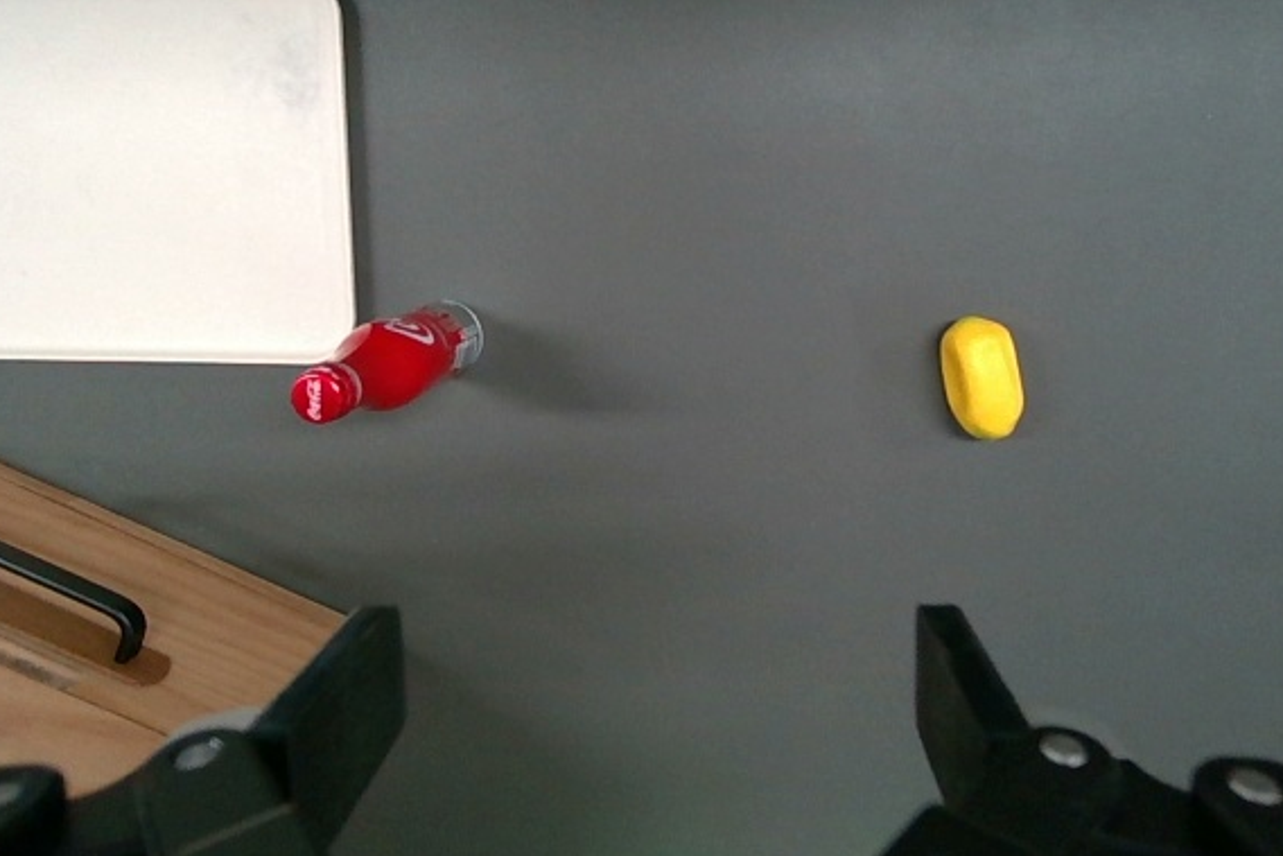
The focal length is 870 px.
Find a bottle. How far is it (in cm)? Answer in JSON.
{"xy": [389, 362], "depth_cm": 47.1}
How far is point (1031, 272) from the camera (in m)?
0.585
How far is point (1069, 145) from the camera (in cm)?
57.4
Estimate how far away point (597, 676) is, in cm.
63.1
